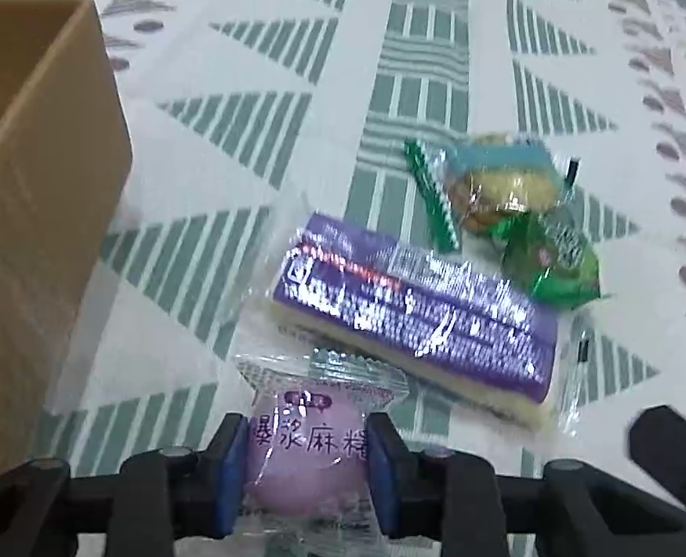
What depth would a depth sensor at the camera report for the yellow pastry at (494, 183)?
Answer:
24.5 cm
What depth would a depth sensor at the camera report for the surface at (14, 83)?
Answer:
17.0 cm
What depth would a depth sensor at the camera report for the green biscuit packet at (549, 258)?
Answer:
22.2 cm
What depth would a depth sensor at the camera report for the long purple-wrapped cake bar at (415, 313)?
Answer:
19.6 cm
What depth would a depth sensor at the camera report for the surface at (325, 263)?
Answer:
20.0 cm
What depth would a depth sensor at the camera report for the surface at (342, 421)?
Answer:
13.5 cm
Tell me the distance from the viewpoint to the surface at (516, 23).
Answer:
36.1 cm
Distance of the surface at (340, 170) from the lens?
Answer:
26.0 cm
